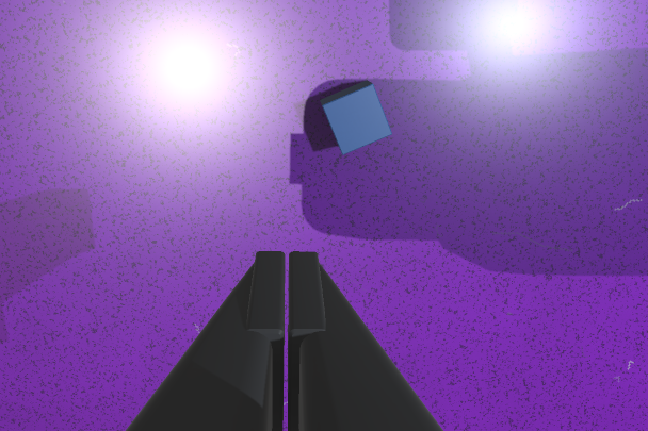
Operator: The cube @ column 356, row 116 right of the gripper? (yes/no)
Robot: yes
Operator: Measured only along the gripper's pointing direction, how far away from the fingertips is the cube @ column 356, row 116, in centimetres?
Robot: 10.9
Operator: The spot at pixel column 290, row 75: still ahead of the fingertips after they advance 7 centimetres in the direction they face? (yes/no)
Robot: yes
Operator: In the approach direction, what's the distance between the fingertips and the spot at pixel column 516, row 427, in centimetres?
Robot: 12.2
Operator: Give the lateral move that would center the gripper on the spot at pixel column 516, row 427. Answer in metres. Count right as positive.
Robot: +0.110
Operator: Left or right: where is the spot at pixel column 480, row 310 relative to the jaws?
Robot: right
